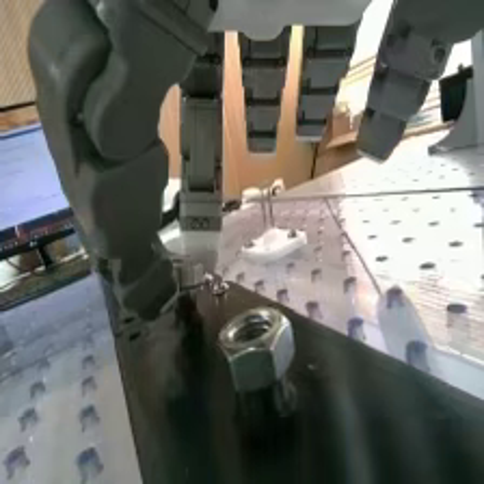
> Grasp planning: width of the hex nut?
around 1.8 cm
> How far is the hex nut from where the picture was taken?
around 7.2 cm
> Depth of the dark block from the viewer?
around 7.3 cm
